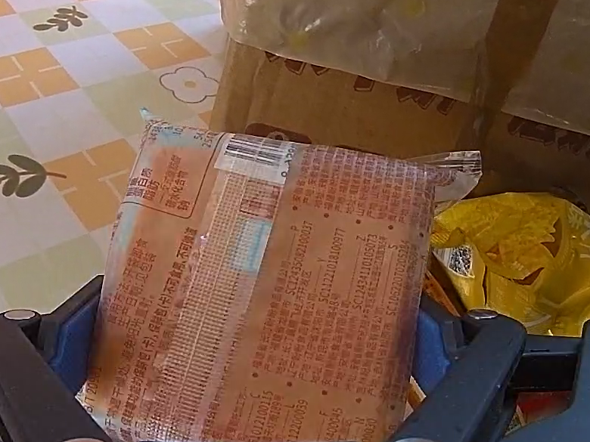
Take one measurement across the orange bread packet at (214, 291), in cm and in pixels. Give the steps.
Physical span: about 7.2 cm
Endpoints: (104, 280), (416, 313)
Apparent span = sqrt((416 - 104)^2 + (313 - 280)^2) = 314 px
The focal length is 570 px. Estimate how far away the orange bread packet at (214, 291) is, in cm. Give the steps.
Depth = focal length * physical span / apparent span = 570 * 7.2 / 314 = 13.1 cm
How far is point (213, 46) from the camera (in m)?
0.432
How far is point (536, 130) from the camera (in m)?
0.268
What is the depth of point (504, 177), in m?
0.288
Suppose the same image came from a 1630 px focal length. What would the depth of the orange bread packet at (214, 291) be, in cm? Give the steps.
Depth = focal length * physical span / apparent span = 1630 * 7.2 / 314 = 37.4 cm
